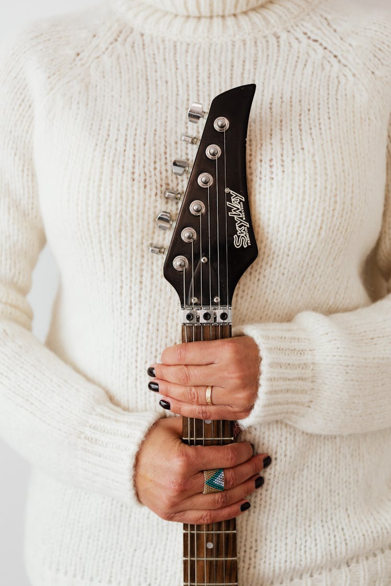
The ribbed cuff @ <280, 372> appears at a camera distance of 76 centimeters.
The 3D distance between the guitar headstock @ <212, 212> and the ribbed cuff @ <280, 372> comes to 15 centimeters.
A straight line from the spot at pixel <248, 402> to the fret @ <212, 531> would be 12 centimeters long.
